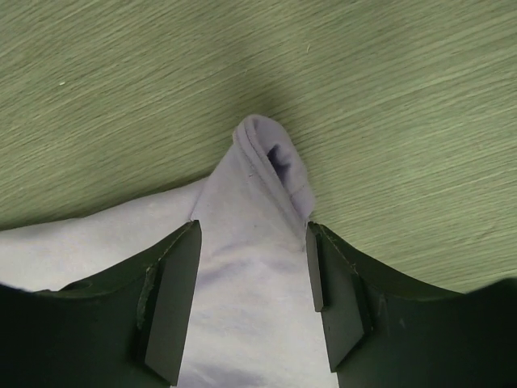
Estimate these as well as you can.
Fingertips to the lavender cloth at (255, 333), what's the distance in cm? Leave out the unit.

12.2

